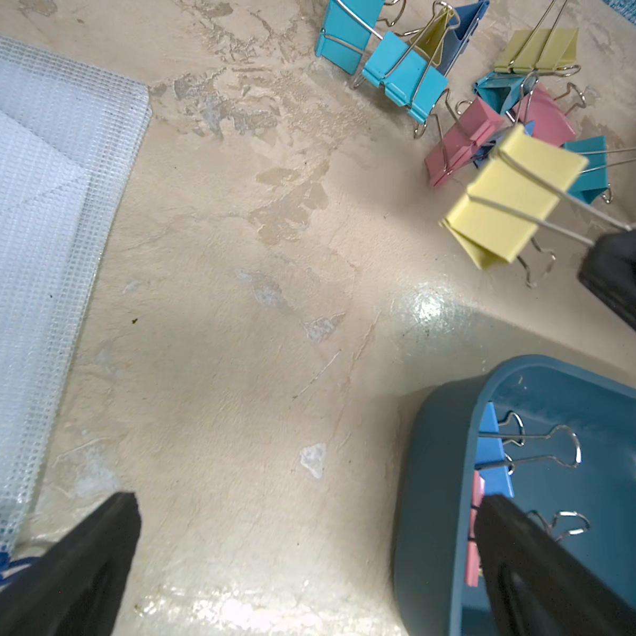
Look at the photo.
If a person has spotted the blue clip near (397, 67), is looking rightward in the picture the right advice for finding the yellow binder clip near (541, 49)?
yes
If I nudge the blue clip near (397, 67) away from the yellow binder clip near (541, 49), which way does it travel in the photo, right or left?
left
